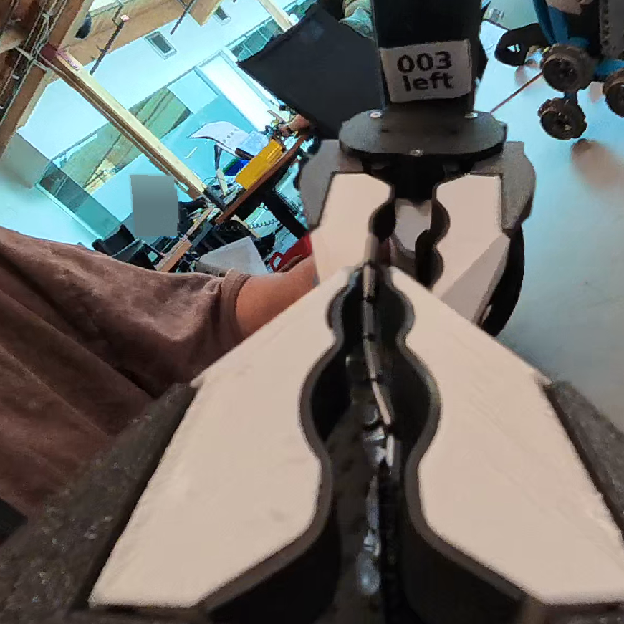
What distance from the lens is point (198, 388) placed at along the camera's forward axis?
0.10 m

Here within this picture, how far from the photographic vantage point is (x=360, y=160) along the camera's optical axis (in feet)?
0.81

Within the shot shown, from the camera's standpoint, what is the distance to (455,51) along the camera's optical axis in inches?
9.70

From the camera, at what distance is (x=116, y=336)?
0.46m

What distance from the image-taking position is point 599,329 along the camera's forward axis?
0.879 feet

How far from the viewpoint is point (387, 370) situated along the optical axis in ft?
0.43

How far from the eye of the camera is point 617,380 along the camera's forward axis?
23.6 cm

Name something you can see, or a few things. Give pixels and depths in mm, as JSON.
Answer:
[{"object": "brick-built wheeled model", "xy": [610, 1], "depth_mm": 372}]

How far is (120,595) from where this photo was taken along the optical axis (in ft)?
0.22

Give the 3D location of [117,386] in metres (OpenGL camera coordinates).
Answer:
(-0.144, -0.058, -0.458)
